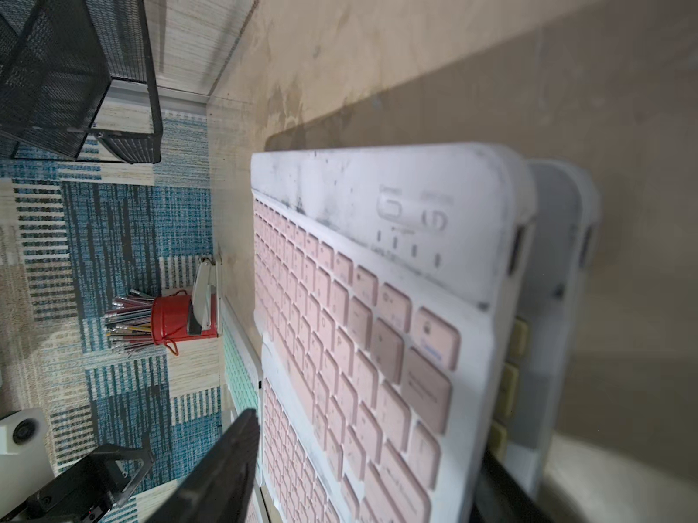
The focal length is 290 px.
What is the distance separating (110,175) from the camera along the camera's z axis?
22.61 inches

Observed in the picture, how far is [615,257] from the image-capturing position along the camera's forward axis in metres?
0.063

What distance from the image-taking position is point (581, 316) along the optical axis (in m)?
0.069

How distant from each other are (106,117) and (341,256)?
690mm

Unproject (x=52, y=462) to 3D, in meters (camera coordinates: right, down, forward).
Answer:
(-0.616, 0.389, 0.609)

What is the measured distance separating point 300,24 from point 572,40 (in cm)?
17.2

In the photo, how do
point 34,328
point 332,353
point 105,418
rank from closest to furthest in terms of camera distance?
point 332,353 < point 34,328 < point 105,418

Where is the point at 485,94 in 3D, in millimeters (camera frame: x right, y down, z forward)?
(40, -46, 85)

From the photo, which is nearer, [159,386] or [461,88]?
[461,88]

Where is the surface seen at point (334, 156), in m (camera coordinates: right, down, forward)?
(-0.005, -0.036, 0.109)

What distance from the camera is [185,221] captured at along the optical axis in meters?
0.657

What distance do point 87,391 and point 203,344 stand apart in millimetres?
229

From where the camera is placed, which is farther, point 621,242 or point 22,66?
point 22,66

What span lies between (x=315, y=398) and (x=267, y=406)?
17.1cm

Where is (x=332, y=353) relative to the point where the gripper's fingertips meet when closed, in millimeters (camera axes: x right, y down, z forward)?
(-7, -16, 22)

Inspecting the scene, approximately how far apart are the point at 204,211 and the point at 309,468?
24.77 inches

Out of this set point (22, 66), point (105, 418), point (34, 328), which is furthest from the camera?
point (105, 418)

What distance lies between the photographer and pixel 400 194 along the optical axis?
7.3 centimetres

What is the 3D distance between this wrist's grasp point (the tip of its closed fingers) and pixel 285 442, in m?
0.152

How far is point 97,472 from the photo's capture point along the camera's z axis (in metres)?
0.341

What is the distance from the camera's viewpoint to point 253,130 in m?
0.292

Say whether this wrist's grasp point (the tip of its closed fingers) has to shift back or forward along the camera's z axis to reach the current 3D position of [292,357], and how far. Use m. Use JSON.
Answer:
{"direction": "forward", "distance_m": 0.076}

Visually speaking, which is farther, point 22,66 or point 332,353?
point 22,66

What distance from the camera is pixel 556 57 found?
6.9 centimetres

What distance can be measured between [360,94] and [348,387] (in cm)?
11.8

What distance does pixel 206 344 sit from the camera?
28.75 inches

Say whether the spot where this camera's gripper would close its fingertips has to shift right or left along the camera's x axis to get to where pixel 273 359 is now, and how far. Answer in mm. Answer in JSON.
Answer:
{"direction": "left", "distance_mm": 57}
